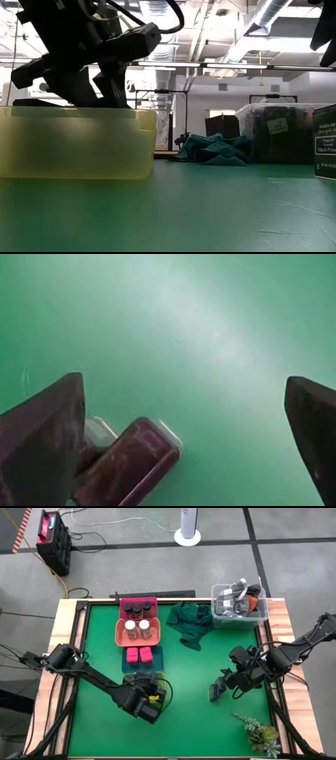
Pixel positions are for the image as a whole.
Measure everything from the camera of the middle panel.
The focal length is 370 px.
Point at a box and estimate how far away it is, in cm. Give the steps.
Position in the image: (127, 465)
Edges: (106, 452), (147, 492)
Size in pixels = √((147 − 106)² + (492 − 452)²) = 57 px
True size ≈ 3.0 cm
Depth = focal length × true size / size in pixels = 370 × 3.0 / 57 = 19.5 cm
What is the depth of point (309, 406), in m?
0.09
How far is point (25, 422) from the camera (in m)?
0.07
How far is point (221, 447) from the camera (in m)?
0.27
